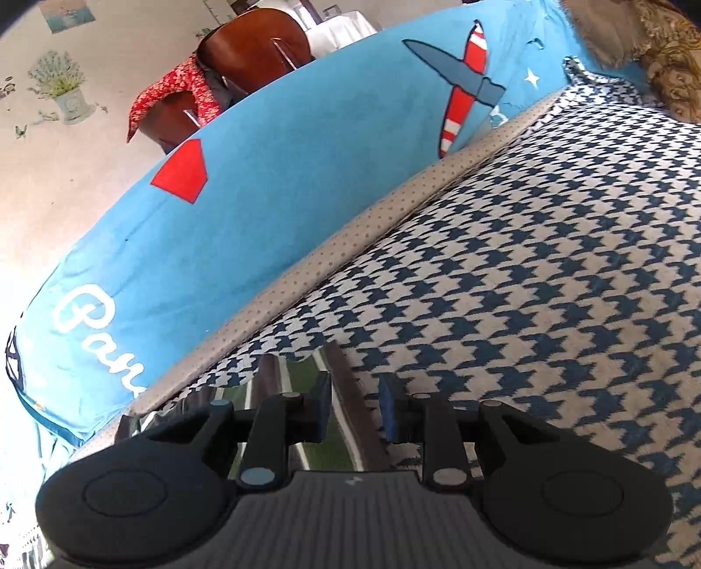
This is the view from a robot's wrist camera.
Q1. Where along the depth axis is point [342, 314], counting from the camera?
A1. Depth: 22.5 cm.

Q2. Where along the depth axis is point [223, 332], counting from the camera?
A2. Depth: 27.1 cm.

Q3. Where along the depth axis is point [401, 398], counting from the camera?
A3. Depth: 9.9 cm.

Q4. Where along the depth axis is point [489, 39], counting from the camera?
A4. Depth: 26.9 cm.

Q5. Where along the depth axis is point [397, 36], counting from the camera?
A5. Depth: 25.6 cm.

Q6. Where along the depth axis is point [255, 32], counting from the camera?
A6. Depth: 63.6 cm.

